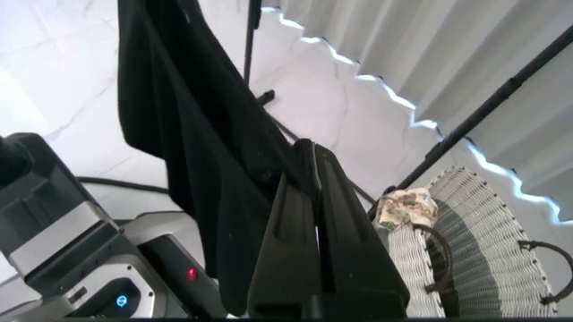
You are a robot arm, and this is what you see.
Which one is more distant from the lens: pixel <25, 209> or pixel <38, 131>?
1: pixel <25, 209>
2: pixel <38, 131>
2
How far is it from pixel <75, 151> over to pixel <38, 131>?
1: 37 millimetres
2: 172 millimetres
3: 17 millimetres
4: 80 millimetres
2
From pixel <58, 170>, how far is pixel <243, 45>?
1: 3895 millimetres
2: 2203 millimetres
3: 6885 millimetres
4: 1246 millimetres
4
Depth estimate for pixel <58, 170>, please.
1: 535 millimetres
2: 844 millimetres
1
How distant is pixel <500, 18> from pixel <549, 80>?
1: 140 millimetres
2: 291 millimetres
2
Of pixel <75, 151> and pixel <243, 45>, which one is farther from the camera?
1: pixel <243, 45>
2: pixel <75, 151>
1
Find the distance between pixel <549, 80> and the camera.
1: 294 millimetres
2: 156 millimetres
3: 553 millimetres
4: 1040 millimetres
4
distance camera pixel <500, 18>
1: 1018 millimetres
2: 2601 millimetres
3: 1627 millimetres
1
